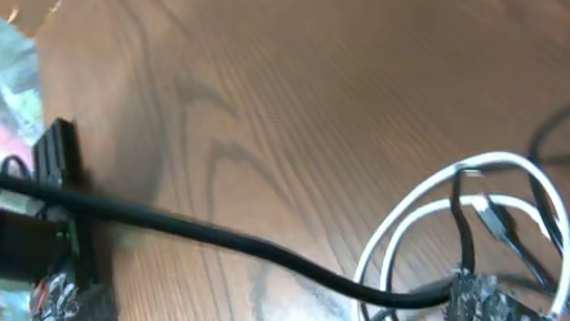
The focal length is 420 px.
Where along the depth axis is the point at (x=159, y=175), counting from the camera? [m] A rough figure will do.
0.40 m
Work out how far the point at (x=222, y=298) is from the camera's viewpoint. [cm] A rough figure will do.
30 cm
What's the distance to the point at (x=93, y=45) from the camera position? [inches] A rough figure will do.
25 in
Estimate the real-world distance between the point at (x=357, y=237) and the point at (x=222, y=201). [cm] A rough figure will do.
13 cm
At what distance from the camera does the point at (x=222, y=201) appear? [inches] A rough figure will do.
13 in
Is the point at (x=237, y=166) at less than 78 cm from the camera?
yes
